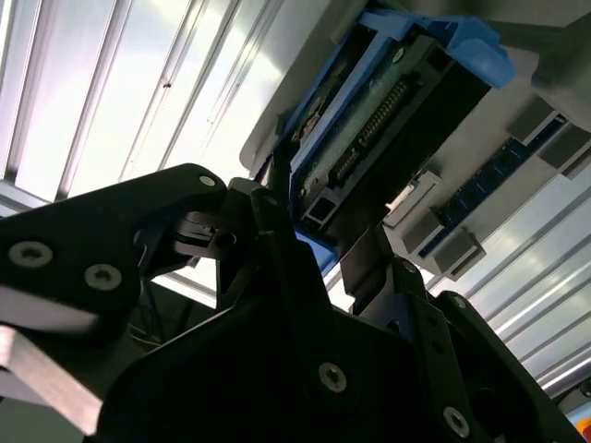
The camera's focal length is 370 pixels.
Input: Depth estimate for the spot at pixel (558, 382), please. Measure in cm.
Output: 41.3 centimetres
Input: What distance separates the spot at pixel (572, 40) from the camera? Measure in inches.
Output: 4.4 inches
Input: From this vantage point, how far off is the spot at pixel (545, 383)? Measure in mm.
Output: 416 millimetres
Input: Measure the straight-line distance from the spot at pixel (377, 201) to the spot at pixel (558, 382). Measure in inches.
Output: 17.6 inches
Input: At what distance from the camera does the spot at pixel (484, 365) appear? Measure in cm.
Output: 10.0 centimetres
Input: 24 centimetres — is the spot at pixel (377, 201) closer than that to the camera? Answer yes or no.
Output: Yes
